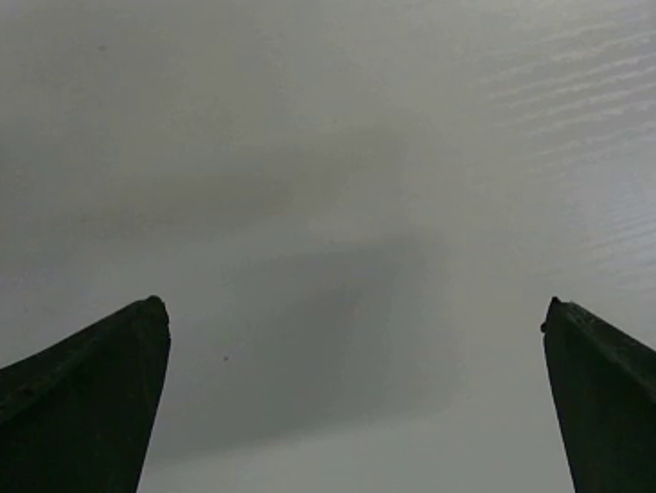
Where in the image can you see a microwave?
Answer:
I can't see the microwave here.
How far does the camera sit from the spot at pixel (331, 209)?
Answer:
20.8 centimetres
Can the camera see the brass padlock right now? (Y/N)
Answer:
N
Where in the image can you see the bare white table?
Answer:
(344, 15)
